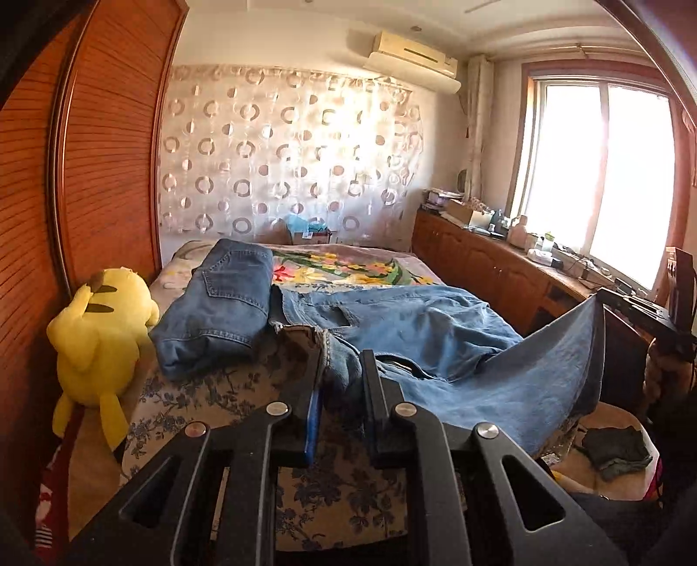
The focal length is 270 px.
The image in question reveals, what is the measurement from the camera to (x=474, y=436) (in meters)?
0.06

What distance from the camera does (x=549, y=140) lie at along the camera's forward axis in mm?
1288

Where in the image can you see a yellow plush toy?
(96, 330)

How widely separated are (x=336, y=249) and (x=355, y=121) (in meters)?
1.12

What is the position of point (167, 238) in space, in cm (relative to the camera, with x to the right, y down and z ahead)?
(-143.5, -43.7, 184.5)

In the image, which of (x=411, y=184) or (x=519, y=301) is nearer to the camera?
(x=519, y=301)

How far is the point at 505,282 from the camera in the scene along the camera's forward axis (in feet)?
4.71

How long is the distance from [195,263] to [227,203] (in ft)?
3.28

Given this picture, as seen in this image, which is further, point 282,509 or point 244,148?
point 244,148

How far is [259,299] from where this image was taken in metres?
0.38

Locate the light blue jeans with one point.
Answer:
(392,330)

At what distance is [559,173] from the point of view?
1.29 meters

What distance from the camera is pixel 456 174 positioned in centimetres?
218.4

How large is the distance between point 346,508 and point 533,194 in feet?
7.25

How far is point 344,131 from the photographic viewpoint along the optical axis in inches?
71.44

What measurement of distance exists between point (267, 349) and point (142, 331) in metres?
0.43

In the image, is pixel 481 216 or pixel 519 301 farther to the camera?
pixel 481 216

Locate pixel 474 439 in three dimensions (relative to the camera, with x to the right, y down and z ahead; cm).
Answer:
(3.8, 4.3, 6.2)

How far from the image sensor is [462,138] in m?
2.01
